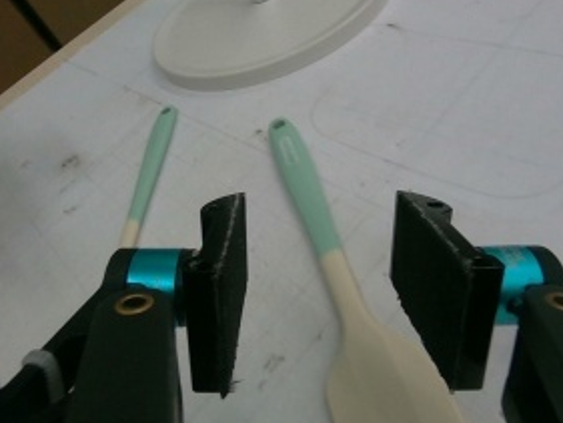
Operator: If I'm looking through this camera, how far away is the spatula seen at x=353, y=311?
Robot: About 17.7 cm.
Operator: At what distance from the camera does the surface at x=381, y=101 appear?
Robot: Close to 24.9 cm.
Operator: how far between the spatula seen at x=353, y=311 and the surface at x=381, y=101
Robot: My estimate is 12.9 cm.
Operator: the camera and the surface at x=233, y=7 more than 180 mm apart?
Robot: Yes
